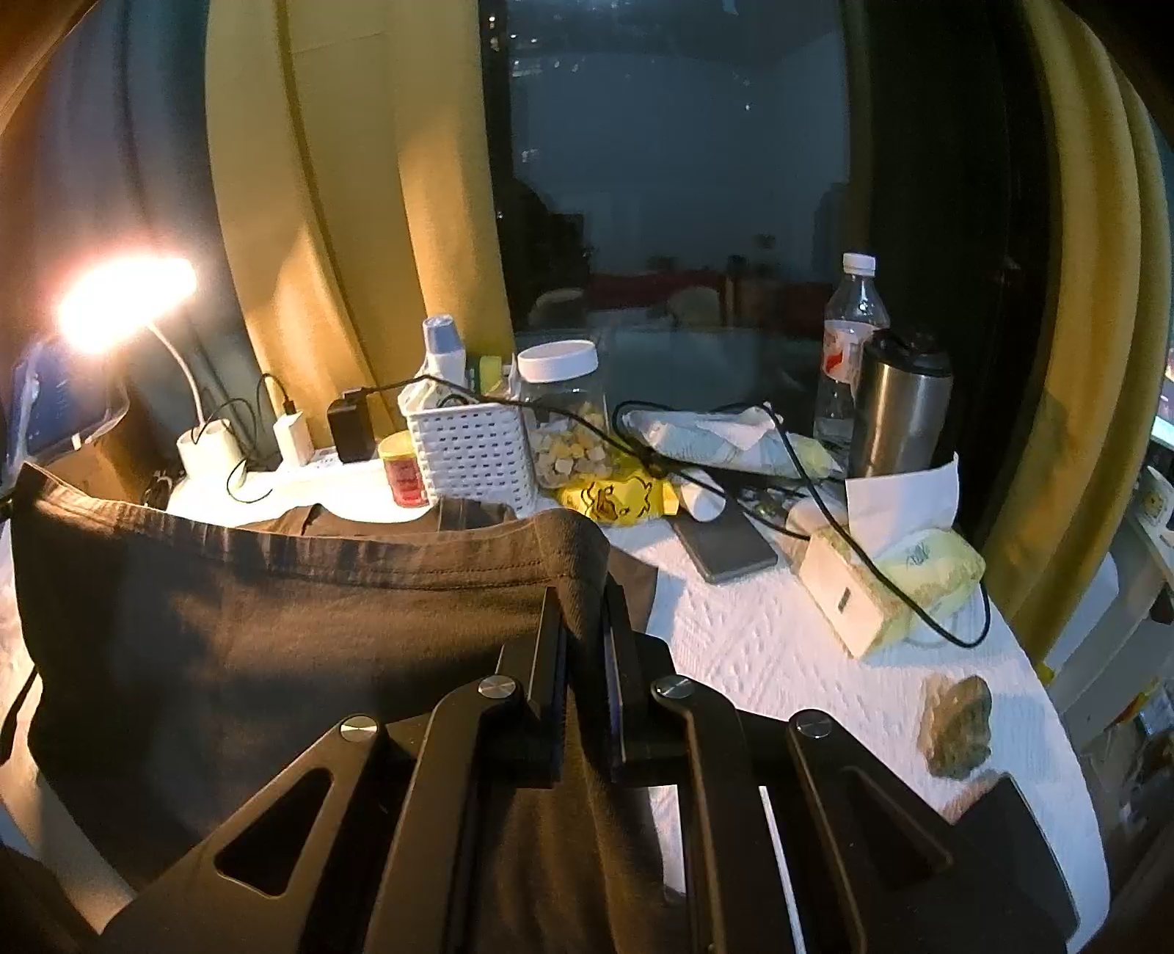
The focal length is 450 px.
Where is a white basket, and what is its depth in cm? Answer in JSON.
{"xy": [470, 448], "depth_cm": 36.6}
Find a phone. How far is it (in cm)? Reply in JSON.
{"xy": [727, 548], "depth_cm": 34.2}
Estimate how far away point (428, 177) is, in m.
0.298
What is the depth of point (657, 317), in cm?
62.8
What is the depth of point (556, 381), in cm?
34.7
